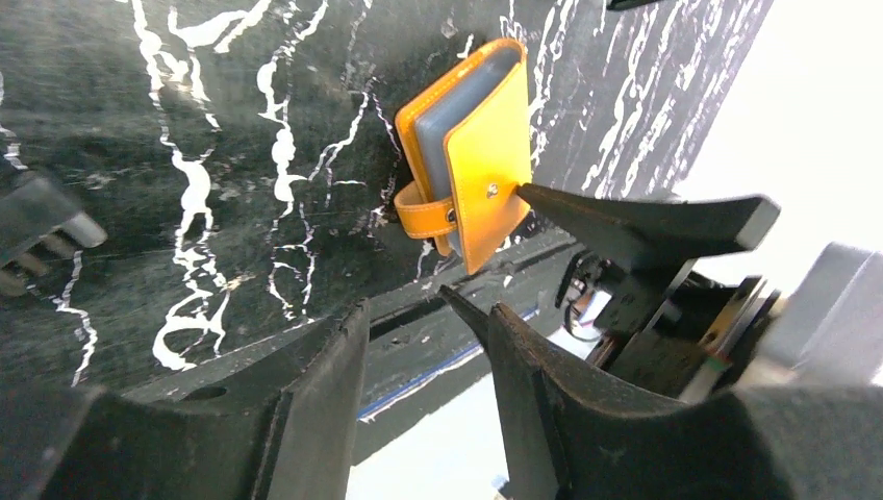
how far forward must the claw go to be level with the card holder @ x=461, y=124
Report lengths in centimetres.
8.1 cm
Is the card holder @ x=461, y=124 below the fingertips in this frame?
no
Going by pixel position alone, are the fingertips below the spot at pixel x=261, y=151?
yes
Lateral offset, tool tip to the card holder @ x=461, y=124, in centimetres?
1.4 cm to the right
